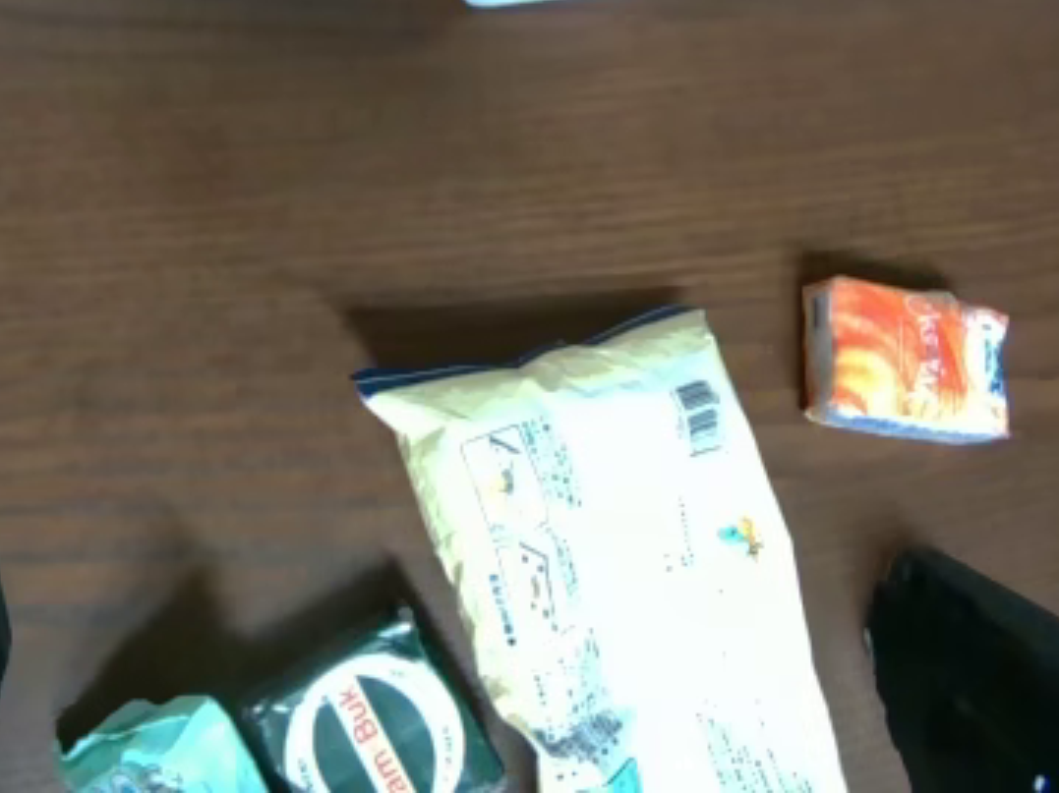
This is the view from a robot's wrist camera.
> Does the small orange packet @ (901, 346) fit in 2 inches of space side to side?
no
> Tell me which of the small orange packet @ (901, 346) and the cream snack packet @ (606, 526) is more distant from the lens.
the small orange packet
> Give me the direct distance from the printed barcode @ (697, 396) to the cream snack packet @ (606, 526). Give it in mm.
54 millimeters
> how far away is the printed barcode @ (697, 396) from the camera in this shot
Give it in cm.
31.4 centimeters
